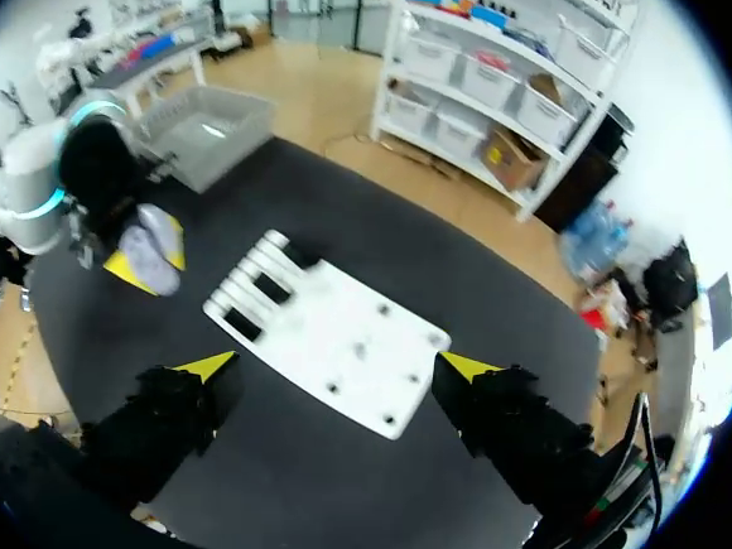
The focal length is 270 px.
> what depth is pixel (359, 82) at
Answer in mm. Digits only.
2065
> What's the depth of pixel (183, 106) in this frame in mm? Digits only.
468
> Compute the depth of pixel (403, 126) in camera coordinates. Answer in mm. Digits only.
1506
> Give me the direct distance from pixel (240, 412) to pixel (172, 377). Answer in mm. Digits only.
265
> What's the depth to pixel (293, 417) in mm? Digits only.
280
